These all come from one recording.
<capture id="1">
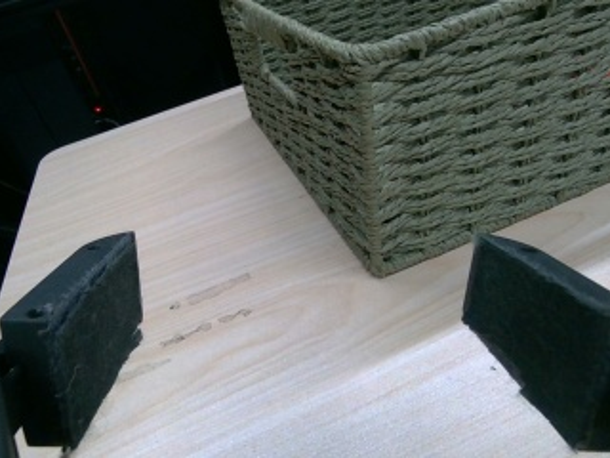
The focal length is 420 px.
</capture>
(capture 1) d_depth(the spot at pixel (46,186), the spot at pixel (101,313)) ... 315 millimeters
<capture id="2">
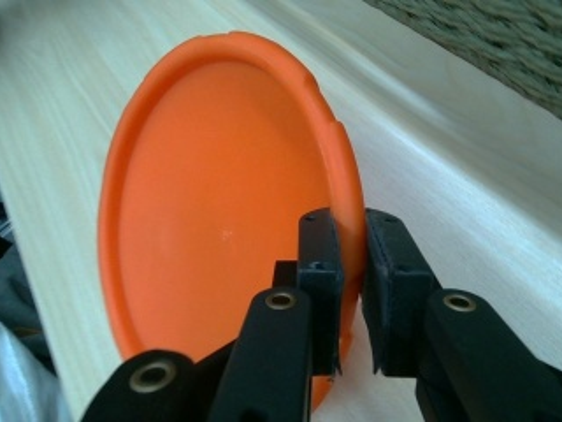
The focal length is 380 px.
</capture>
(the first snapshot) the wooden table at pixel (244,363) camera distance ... 205 millimeters
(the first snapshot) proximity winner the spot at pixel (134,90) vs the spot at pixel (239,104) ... the spot at pixel (239,104)
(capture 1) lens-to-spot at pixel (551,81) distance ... 204 millimeters
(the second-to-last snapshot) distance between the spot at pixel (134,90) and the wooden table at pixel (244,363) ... 1071 millimeters
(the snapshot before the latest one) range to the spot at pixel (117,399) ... 199 millimeters
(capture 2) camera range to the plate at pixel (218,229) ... 165 millimeters
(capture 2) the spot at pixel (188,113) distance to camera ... 174 millimeters
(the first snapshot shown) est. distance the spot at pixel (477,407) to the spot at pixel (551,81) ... 152 millimeters
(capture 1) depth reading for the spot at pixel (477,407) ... 174 millimeters
